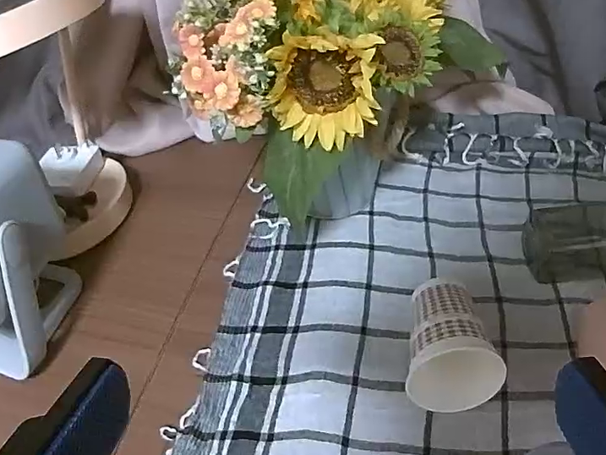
- If the picture were rotated 90 degrees clockwise, would the lamp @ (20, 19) appear above or below the white cup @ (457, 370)?
- above
- If I drag the lamp straight toward the white cup, which way does it move in the image, left or right?
- right
